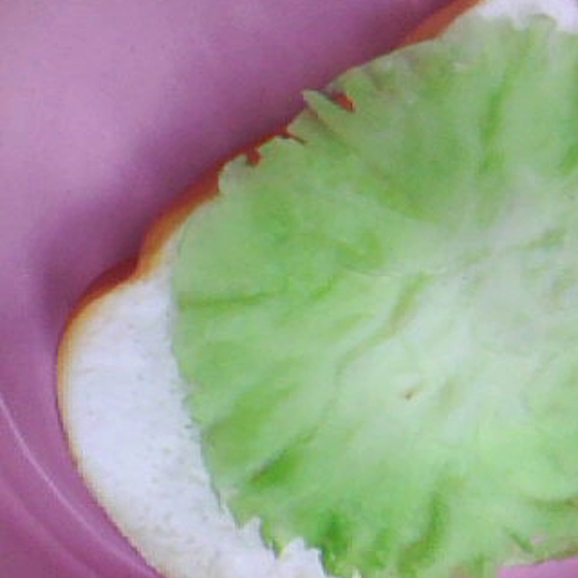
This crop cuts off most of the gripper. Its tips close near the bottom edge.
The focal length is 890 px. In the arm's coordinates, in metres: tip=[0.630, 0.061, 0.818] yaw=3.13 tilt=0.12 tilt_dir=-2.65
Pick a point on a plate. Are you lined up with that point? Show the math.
Plate: at (74, 73)
Going straight down, the gripper lands at: (249, 396)
Gap right in the picture ≈ -0.032 m
Gap up in the picture ≈ 0.061 m
Picture right, in the arm's axes = (cos(yaw), sin(yaw)) = (cos(3.13), sin(3.13)) = (-1.000, 0.012)
Picture up, in the arm's axes = (-sin(yaw), cos(yaw)) = (-0.012, -1.000)
Move = gap right × picture right + gap up × picture up = -0.032 × (-1.000, 0.012) + 0.061 × (-0.012, -1.000) = (0.031, -0.061) m
Target = tip + move = (0.630, 0.061) + (0.031, -0.061) = (0.661, 0.000) m
Length of the move = √(0.031² + (-0.061)²) = 0.068 m
Lined up (within 0.02 m)? 0.068 ≥ 0.02, so no
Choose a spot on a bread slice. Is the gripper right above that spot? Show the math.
Bread slice: at (134, 439)
Going straight down, the gripper lands at: (249, 396)
Gap right in the picture ≈ -0.022 m
Gap up in the picture ≈ -0.009 m
Picture right, in the arm's axes = (cos(yaw), sin(yaw)) = (cos(3.13), sin(3.13)) = (-1.000, 0.012)
Picture up, in the arm's axes = (-sin(yaw), cos(yaw)) = (-0.012, -1.000)
Move = gap right × picture right + gap up × picture up = -0.022 × (-1.000, 0.012) + (-0.009) × (-0.012, -1.000) = (0.022, 0.009) m
Target = tip + move = (0.630, 0.061) + (0.022, 0.009) = (0.652, 0.070) m
Length of the move = √(0.022² + 0.009²) = 0.024 m
Lined up (within 0.02 m)? 0.024 ≥ 0.02, so no
